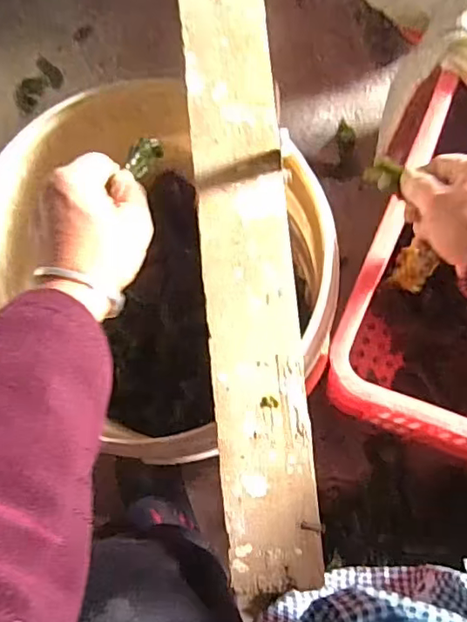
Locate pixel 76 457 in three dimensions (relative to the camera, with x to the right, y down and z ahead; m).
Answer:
(-0.092, 0.087, 0.316)

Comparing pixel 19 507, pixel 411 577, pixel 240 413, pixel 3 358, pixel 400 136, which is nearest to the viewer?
pixel 19 507

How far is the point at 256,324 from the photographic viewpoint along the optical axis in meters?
0.386

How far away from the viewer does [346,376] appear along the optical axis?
1.615 feet

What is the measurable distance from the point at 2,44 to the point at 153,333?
69.3 cm

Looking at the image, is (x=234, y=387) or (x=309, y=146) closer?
(x=234, y=387)

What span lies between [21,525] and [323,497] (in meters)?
0.527

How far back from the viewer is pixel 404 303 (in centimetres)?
76.6

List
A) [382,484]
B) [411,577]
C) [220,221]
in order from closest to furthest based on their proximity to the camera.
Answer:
[220,221], [411,577], [382,484]

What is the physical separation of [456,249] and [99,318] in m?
0.253

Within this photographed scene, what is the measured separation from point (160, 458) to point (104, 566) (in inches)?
4.76

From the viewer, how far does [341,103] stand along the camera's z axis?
916mm

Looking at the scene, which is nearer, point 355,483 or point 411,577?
point 411,577

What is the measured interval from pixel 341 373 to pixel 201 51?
275mm

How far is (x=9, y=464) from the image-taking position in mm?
282

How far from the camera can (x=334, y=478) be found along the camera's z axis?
0.737m

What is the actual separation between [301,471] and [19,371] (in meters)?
0.184

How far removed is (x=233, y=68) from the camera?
44.1 centimetres

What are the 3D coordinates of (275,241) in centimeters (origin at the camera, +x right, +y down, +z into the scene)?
(3.0, -4.4, 40.1)

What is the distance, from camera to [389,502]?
2.355 ft

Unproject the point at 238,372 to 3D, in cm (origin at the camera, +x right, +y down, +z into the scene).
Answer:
(0.3, 4.5, 37.8)

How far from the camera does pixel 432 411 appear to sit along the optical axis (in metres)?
0.477

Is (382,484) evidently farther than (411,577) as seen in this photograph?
Yes
